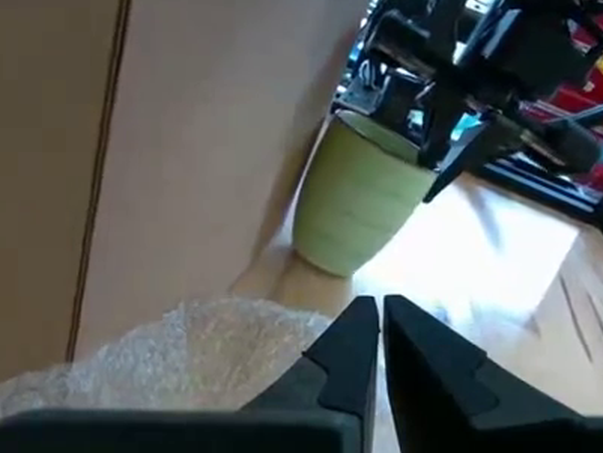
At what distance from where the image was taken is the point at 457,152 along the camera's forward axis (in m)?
0.34

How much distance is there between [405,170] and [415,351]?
24.0 centimetres

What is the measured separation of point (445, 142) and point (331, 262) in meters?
0.12

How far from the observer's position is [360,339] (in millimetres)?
80

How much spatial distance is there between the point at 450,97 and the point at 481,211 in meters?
0.26

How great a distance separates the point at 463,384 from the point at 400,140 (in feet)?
1.05

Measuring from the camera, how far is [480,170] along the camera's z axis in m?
0.68

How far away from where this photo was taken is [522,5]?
11.87 inches

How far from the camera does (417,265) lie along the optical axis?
40.0 cm

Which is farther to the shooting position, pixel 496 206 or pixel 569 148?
pixel 496 206

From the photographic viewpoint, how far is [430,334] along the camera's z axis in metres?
0.08

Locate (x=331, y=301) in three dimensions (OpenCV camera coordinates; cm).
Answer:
(2.1, 5.1, 32.8)

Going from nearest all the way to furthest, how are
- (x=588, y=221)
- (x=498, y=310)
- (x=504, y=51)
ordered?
(x=504, y=51), (x=498, y=310), (x=588, y=221)

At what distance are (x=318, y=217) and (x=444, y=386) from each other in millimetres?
271

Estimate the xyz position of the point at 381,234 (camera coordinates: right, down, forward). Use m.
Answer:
(0.055, 0.005, 0.331)

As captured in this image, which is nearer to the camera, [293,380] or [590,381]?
[293,380]

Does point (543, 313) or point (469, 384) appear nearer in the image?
point (469, 384)

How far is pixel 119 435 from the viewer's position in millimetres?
37

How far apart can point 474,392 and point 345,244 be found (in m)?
0.27

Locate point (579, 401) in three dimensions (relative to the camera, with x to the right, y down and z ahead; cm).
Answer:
(19.3, 12.1, 32.1)

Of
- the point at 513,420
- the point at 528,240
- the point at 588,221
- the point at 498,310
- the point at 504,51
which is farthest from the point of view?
the point at 588,221

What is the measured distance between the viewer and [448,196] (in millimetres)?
559

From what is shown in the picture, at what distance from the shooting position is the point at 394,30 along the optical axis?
0.33 m
